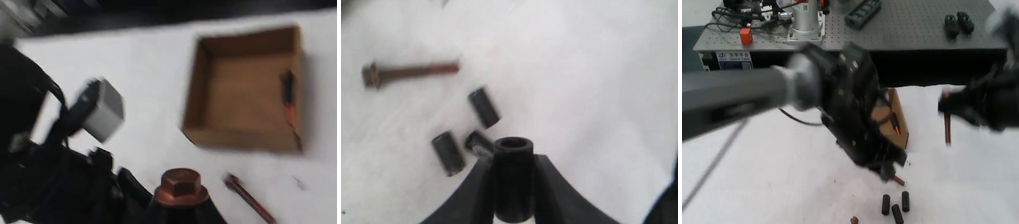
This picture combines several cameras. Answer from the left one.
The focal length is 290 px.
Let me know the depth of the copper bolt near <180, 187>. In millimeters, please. 100 mm
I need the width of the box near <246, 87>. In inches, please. 6.1 in
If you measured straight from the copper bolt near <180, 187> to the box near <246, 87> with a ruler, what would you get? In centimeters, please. 36.9 cm
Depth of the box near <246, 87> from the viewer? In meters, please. 0.444 m
